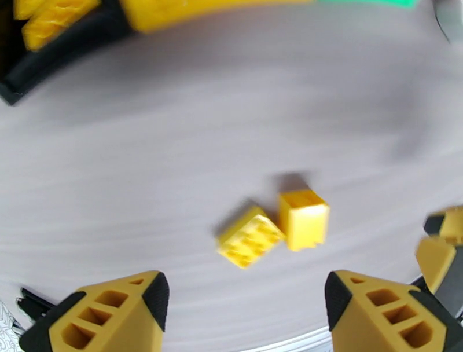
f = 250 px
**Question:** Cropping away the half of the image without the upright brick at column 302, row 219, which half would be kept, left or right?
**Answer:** right

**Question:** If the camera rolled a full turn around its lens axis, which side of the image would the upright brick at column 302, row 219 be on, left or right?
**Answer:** right

